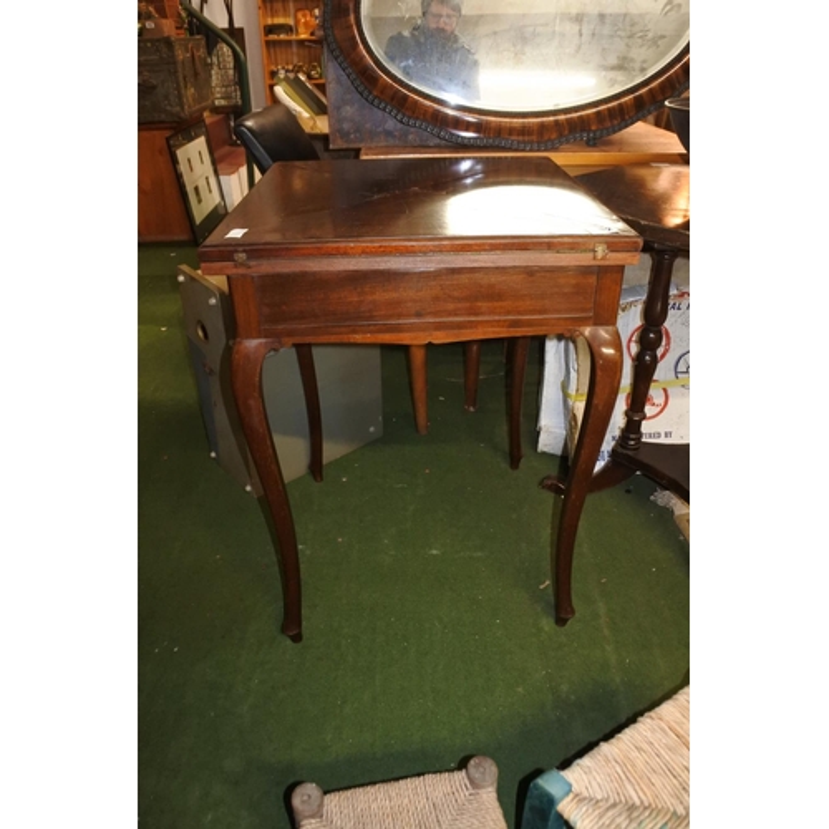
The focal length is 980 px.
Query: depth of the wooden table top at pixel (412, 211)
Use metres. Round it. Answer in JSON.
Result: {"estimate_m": 1.33}
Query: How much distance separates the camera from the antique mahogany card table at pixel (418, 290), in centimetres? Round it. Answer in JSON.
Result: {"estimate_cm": 128}
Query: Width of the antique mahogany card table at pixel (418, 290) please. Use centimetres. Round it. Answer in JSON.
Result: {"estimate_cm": 54}
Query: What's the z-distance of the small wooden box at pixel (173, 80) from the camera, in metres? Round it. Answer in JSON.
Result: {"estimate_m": 3.48}
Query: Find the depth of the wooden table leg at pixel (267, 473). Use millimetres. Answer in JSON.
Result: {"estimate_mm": 1421}
